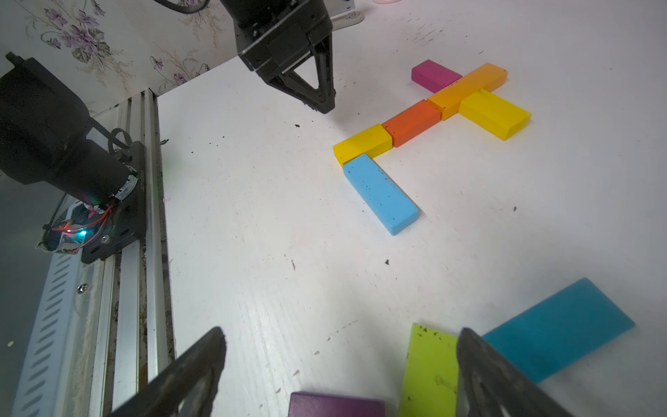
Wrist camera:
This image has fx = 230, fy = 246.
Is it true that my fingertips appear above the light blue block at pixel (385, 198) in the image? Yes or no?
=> No.
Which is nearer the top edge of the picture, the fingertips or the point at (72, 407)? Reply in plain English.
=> The fingertips are nearer the top of the picture than the point at (72, 407).
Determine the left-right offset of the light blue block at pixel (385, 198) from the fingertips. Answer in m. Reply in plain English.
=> Seen from the wrist camera, the light blue block at pixel (385, 198) is offset from the fingertips by 0.045 m right.
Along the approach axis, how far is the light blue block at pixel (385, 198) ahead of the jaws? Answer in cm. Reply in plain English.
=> Looking down the gripper's axis, the fingertips are behind the light blue block at pixel (385, 198) by 13.2 cm.
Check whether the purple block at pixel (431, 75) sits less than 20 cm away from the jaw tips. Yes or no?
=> no
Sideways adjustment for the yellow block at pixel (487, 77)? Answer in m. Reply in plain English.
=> Taken left-right from the claw, the yellow block at pixel (487, 77) is located 0.173 m right.
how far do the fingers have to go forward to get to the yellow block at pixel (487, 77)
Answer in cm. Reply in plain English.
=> The approach depth from the fingertips to the yellow block at pixel (487, 77) is about 24.3 cm.
